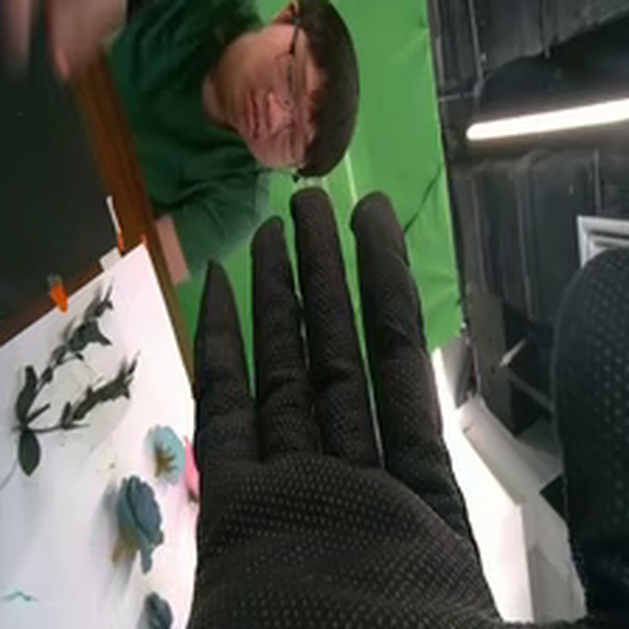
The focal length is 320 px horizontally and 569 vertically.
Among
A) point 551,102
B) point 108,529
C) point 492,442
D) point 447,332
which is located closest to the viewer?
point 108,529

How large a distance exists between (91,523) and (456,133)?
13.196 ft

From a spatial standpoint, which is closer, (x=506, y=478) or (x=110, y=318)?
(x=110, y=318)

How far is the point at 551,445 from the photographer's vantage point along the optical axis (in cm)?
332.7

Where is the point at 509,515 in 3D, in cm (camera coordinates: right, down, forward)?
(184.0, 109.7, 301.7)

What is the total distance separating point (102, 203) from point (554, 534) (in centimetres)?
359.9

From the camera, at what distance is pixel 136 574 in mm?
266

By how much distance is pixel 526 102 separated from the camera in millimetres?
2723

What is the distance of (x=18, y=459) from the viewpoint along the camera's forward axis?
18.9 cm

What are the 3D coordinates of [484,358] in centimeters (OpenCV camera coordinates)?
(203.7, 31.7, 386.1)

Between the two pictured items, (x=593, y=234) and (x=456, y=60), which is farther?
(x=456, y=60)

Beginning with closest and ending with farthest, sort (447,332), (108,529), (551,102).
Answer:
(108,529), (447,332), (551,102)

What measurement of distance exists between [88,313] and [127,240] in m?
0.12

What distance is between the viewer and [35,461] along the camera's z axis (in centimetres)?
19.9

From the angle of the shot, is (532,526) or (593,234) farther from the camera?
(532,526)

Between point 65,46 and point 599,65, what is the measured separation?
2.95m

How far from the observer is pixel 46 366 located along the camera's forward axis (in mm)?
224

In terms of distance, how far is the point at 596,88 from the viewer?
7.192ft

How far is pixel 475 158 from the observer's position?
342.4 cm

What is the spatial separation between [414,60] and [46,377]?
1.72m

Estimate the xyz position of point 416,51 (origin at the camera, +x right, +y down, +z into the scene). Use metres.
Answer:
(0.505, -0.745, 1.607)

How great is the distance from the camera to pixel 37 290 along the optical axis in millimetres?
232

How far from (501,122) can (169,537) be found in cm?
311.8
